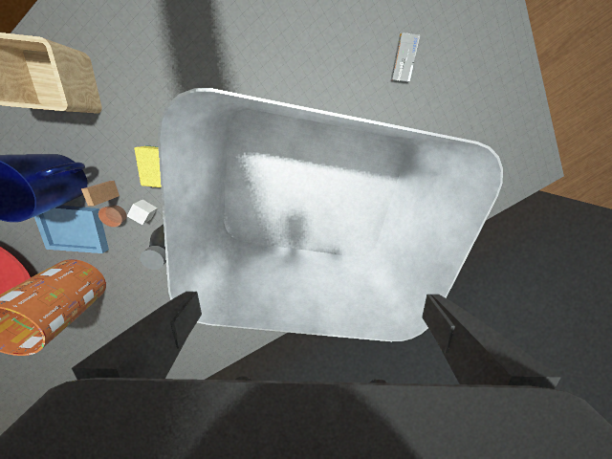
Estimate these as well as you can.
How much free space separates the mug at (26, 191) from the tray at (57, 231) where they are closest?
1.4 cm
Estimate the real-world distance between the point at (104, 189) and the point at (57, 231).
15.5 cm
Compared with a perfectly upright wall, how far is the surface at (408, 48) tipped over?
90 degrees
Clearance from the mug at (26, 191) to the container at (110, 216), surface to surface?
3.8 cm
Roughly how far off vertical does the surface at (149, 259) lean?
90 degrees
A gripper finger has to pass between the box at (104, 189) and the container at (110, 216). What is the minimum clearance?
1.5 cm
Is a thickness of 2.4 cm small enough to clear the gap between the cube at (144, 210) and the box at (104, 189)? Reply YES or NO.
YES
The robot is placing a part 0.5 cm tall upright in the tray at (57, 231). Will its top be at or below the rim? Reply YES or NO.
YES
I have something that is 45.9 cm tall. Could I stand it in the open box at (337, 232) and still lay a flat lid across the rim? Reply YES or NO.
NO
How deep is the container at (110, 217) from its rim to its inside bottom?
1.4 cm
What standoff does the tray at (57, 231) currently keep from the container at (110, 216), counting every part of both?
1.1 cm
